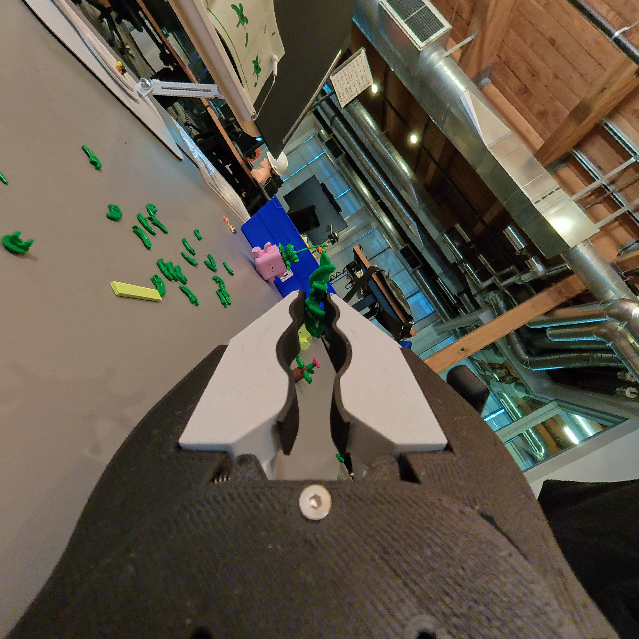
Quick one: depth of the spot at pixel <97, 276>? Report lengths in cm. It's 14.2 cm away.
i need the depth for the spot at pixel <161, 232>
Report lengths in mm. Looks like 236 mm.
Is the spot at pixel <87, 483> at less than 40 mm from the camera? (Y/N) N
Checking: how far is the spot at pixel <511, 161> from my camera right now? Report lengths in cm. I'd estimate 238.1 cm.
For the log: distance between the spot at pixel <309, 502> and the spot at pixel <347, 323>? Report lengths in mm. I'd say 66 mm.
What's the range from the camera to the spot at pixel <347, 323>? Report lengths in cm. I'd estimate 10.7 cm.
